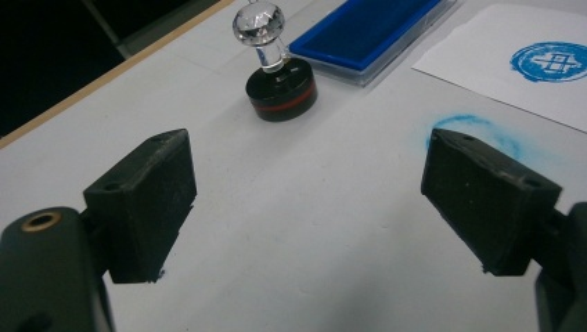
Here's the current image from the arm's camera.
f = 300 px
The depth of the point at (202, 152) exceeds that of the point at (424, 139) by 5.1 cm.
The point at (233, 306) is at a depth of 14.4 cm.
As far as I can tell, the point at (58, 28) is 133.7 cm from the camera.
The camera sees the point at (363, 267) at a depth of 13.9 cm.
Between the point at (406, 228) and the point at (528, 35), the one closer to the camera is the point at (406, 228).
distance from the point at (406, 228) to the point at (424, 139) is roughly 6.1 cm
